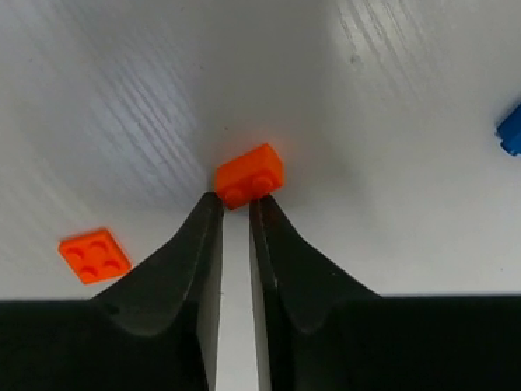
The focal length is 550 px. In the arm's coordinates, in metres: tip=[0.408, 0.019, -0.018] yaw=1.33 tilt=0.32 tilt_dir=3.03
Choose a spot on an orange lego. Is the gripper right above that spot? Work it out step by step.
Orange lego: pixel (254, 174)
Going straight down, the gripper lands at: (233, 206)
Offset right in the picture ≈ 0.005 m
Offset up in the picture ≈ 0.014 m
Picture right, in the arm's axes = (cos(yaw), sin(yaw)) = (cos(1.33), sin(1.33)) = (0.238, 0.971)
Picture up, in the arm's axes = (-sin(yaw), cos(yaw)) = (-0.971, 0.238)
Move = offset right × picture right + offset up × picture up = 0.005 × (0.238, 0.971) + 0.014 × (-0.971, 0.238) = (-0.012, 0.008) m
Target = tip + move = (0.408, 0.019) + (-0.012, 0.008) = (0.396, 0.027) m
Length of the move = √((-0.012)² + 0.008²) = 0.014 m
Lined up (within 0.02 m)? 0.014 < 0.02, so yes
